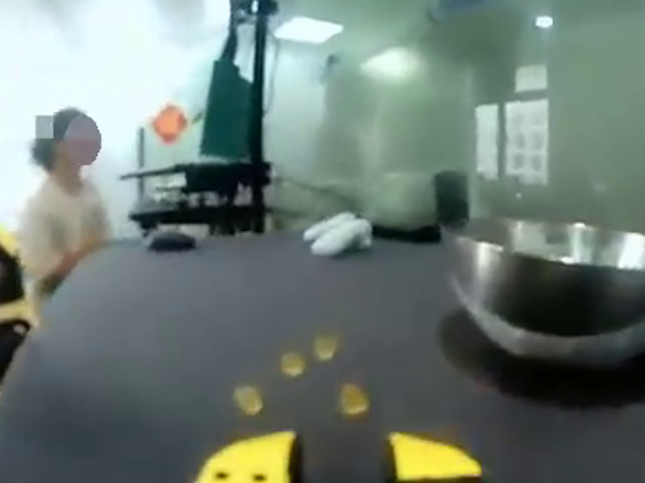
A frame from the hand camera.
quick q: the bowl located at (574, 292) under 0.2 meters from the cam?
Yes

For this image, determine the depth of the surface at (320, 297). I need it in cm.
Close to 39.3 centimeters.

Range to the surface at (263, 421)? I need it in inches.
About 7.2 inches.

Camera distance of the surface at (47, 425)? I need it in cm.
Its depth is about 15.3 centimeters.

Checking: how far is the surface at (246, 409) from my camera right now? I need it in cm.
19.2 centimeters or so.

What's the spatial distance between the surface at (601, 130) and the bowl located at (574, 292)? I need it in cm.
Straight line: 46.7 centimeters.

